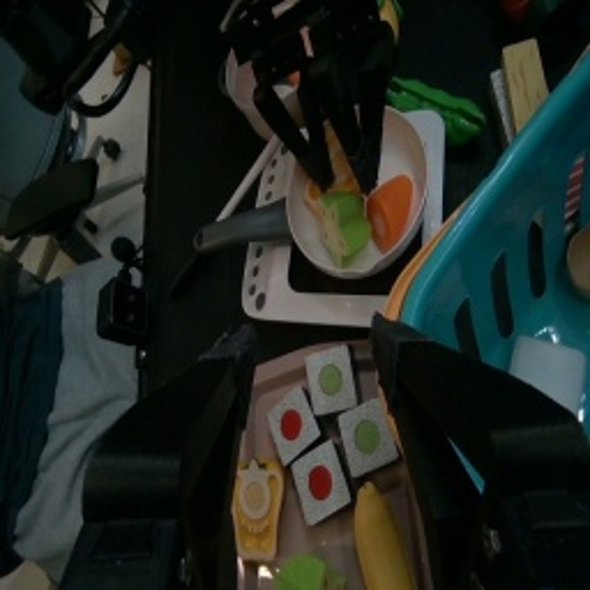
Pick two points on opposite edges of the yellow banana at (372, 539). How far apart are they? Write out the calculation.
Real size ≈ 3.1 cm
Edges: (355, 544), (400, 533)
Size in the image = √((400 - 355)² + (544 - 533)²) = 46 px
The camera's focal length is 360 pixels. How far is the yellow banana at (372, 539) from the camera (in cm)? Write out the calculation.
Distance from the camera = focal length × real size / size in the image = 360 × 3.1 / 46 = 24.3 cm
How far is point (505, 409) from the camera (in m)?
0.08
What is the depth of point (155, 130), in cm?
55.1
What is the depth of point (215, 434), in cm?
9.8
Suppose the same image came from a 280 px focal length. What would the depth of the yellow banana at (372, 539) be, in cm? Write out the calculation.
Distance from the camera = focal length × real size / size in the image = 280 × 3.1 / 46 = 18.9 cm
